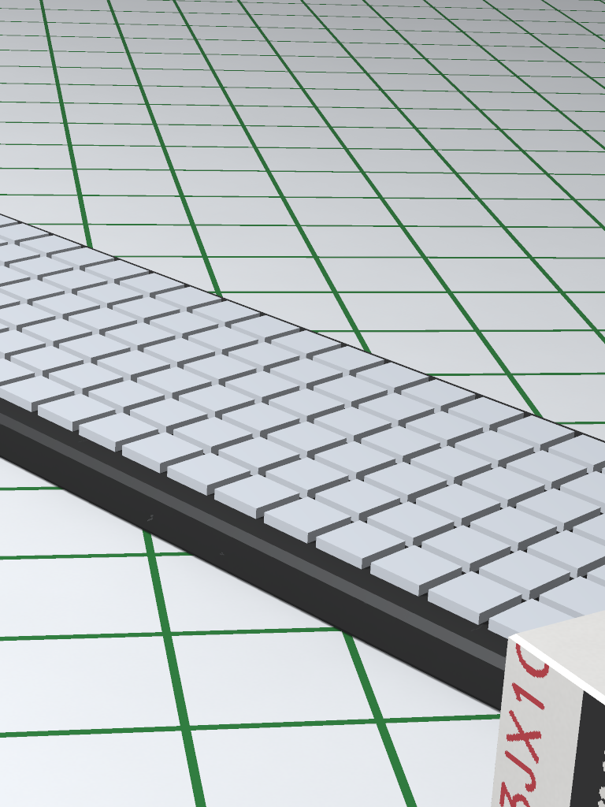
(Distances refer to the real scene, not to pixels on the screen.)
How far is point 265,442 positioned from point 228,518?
0.05m

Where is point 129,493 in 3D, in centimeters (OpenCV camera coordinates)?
(-4.7, 2.5, 53.0)

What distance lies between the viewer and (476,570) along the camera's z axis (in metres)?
0.49

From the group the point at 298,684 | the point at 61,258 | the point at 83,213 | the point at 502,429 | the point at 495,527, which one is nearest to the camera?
the point at 298,684

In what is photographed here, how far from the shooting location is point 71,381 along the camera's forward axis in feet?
1.93

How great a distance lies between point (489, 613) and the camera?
0.46 metres

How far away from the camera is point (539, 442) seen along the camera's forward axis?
0.56 m

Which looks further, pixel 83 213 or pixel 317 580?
pixel 83 213

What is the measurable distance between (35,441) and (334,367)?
0.11 m

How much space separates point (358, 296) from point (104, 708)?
317 millimetres

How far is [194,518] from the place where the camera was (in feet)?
1.68

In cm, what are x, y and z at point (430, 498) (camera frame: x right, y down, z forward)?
(3.4, 2.5, 52.0)

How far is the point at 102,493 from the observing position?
53.9cm

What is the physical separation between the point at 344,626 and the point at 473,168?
48.1 centimetres

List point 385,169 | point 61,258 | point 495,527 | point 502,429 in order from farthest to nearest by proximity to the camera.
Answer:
1. point 385,169
2. point 61,258
3. point 502,429
4. point 495,527

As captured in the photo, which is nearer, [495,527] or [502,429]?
[495,527]

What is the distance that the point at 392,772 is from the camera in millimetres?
424

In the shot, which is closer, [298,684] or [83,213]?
[298,684]

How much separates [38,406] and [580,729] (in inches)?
11.93

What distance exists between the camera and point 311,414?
57.3 centimetres

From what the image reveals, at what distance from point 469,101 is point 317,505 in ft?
1.93

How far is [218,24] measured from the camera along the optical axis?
1234mm

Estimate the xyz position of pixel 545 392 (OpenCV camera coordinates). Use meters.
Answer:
(0.081, -0.004, 0.649)
